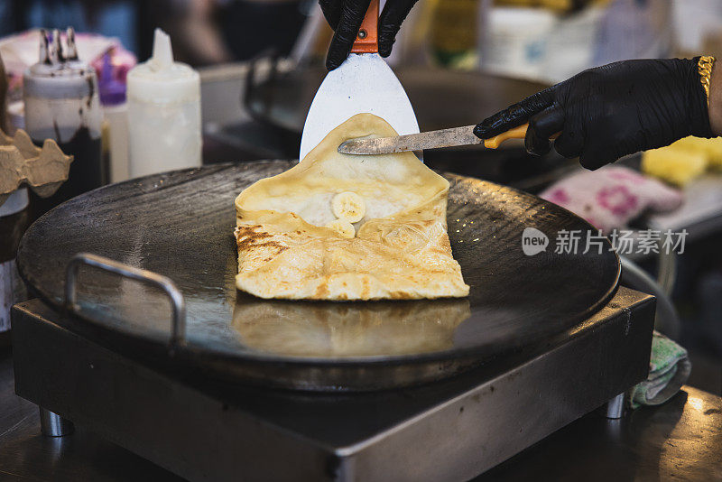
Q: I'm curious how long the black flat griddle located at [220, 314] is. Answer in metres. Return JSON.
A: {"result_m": 0.48}
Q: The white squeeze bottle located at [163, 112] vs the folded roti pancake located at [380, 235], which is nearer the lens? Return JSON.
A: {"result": "folded roti pancake"}
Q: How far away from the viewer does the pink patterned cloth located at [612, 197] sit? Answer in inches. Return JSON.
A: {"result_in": 62}
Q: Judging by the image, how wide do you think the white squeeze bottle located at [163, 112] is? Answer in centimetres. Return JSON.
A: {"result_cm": 8}
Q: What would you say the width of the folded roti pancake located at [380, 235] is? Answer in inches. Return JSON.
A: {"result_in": 7}
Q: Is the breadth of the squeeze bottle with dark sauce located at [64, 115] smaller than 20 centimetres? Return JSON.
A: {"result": true}
